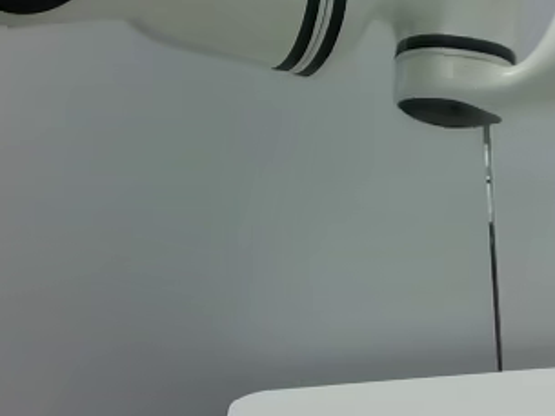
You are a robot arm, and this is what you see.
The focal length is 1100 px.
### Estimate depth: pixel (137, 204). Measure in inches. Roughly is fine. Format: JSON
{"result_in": 32}

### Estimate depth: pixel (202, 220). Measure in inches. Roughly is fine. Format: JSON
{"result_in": 32}

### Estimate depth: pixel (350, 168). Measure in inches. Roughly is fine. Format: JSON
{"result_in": 32}

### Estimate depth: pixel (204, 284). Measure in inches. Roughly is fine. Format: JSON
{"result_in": 33}

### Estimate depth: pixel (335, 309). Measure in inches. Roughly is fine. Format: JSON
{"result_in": 33}

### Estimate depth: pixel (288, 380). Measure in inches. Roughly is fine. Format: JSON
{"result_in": 33}

